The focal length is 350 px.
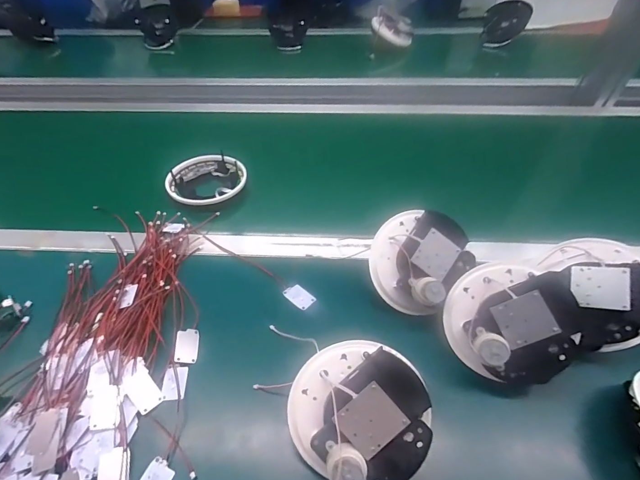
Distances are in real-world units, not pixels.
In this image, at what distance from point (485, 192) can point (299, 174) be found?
731mm

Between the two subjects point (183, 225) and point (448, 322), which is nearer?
point (448, 322)

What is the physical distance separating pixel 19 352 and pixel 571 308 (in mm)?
614

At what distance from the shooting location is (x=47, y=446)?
0.310m

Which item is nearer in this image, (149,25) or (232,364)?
(232,364)

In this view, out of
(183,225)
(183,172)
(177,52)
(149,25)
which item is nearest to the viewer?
(183,225)

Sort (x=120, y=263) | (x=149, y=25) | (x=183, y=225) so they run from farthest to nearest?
(x=149, y=25)
(x=183, y=225)
(x=120, y=263)

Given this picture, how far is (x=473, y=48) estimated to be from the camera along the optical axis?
114.9 cm

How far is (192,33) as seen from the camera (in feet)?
3.893

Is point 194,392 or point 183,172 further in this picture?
point 183,172

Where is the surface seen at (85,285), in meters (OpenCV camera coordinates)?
(-0.312, 0.061, 0.446)

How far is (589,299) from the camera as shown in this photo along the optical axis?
1.241 ft

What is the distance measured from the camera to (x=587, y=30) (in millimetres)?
1140

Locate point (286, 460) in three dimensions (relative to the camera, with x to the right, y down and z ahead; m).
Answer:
(-0.033, 0.213, 0.323)

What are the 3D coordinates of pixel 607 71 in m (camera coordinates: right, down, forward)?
(0.619, -0.361, 0.806)

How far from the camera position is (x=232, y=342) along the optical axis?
0.403 meters

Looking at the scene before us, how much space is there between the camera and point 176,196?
22.84 inches

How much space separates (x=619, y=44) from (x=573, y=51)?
0.515 m

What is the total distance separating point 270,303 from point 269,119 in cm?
125.0

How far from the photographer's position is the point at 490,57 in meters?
1.106

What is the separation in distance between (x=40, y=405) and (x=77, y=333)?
0.078 meters

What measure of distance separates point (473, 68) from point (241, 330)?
44.75 inches

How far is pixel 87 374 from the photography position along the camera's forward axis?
1.150 ft
